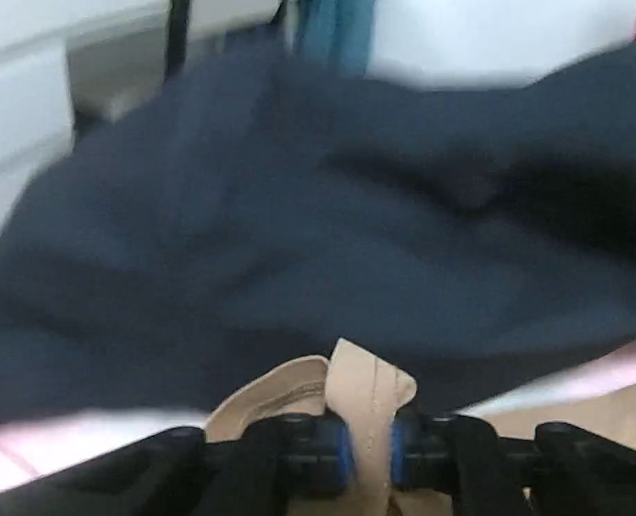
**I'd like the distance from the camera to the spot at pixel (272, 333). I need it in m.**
0.199 m

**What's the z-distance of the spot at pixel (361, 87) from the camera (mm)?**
214 mm

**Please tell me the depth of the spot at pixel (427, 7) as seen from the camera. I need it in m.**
1.357 m

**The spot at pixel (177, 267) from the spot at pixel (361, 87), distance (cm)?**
10.8 cm

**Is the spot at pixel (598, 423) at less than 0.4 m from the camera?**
Yep

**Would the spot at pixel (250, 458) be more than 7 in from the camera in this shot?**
Nope

